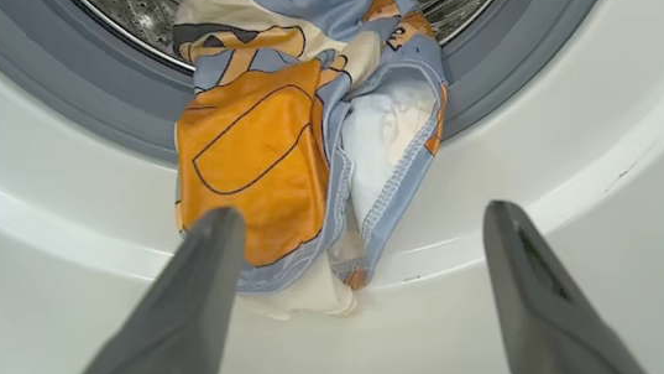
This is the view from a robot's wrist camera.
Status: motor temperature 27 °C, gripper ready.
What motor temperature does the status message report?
The reported motor temperature is 27 °C.
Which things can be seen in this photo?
Printed fabric, a white machine surface, a grey rubber-like seal, part of a metal drum and two gripper fingers are in view.
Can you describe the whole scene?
Colourful printed fabric hangs out of the round opening of a white laundry machine. A grey seal rings the opening, with part of a shiny metal drum visible behind it. Two dark grey gripper fingers reach in from the bottom of the view.
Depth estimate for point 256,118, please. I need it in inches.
11.8 in.
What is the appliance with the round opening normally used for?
It is normally used for cleaning or drying laundry.
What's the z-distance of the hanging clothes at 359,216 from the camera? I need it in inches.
11.6 in.
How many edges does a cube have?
Twelve edges
